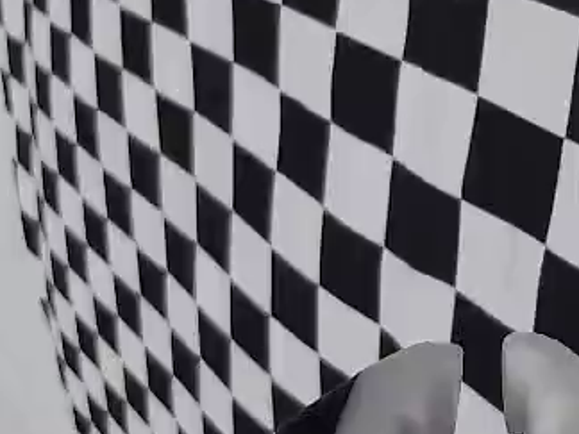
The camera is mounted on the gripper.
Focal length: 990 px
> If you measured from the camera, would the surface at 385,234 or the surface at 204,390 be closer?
surface at 385,234
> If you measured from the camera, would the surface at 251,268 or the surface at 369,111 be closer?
surface at 369,111
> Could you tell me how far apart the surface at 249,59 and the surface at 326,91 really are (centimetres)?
3
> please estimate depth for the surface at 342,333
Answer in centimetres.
22
